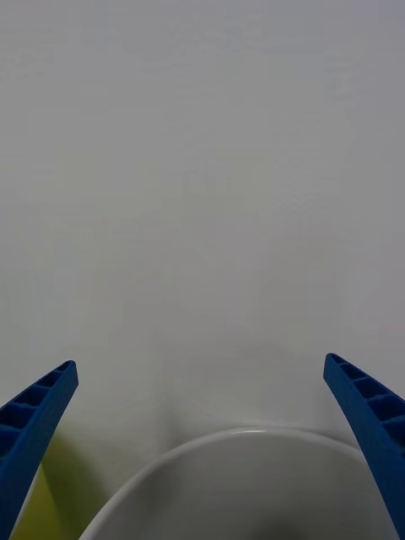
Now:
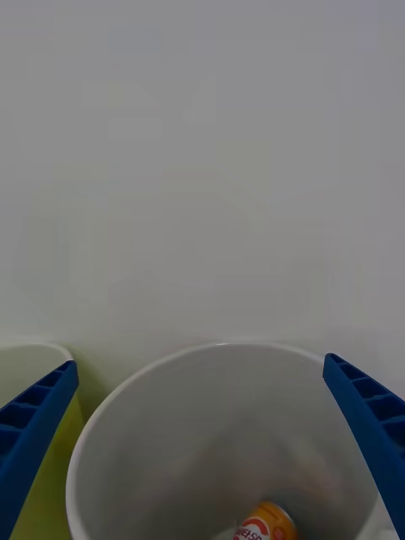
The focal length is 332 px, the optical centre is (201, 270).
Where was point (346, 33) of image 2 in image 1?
out of view
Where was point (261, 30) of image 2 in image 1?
out of view
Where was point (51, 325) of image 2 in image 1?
[14, 390]
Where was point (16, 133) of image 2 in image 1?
out of view
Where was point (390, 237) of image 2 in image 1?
out of view
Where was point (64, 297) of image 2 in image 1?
[28, 358]
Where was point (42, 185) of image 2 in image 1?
out of view
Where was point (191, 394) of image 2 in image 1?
[204, 498]
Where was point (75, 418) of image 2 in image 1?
[43, 527]
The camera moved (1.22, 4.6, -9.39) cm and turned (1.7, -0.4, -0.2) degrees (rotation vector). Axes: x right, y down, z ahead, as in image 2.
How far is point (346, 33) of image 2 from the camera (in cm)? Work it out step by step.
In image 1: out of view, so can't triangulate
Depth by eye: about 22.4 cm
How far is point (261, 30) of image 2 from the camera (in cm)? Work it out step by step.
In image 1: out of view, so can't triangulate
Depth by eye: about 23.3 cm
